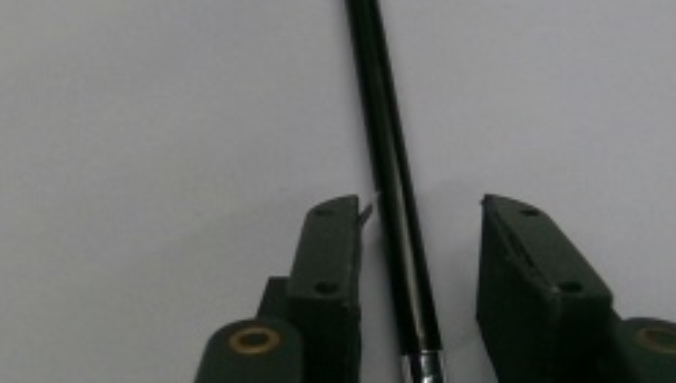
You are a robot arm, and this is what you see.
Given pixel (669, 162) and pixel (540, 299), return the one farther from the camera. pixel (669, 162)
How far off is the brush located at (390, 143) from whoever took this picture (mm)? 117
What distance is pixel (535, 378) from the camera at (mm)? 72
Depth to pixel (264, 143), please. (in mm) 123
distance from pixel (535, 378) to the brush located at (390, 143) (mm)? 57
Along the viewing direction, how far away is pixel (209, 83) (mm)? 129
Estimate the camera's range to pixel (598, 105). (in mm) 122
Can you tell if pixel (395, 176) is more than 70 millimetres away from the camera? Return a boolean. True
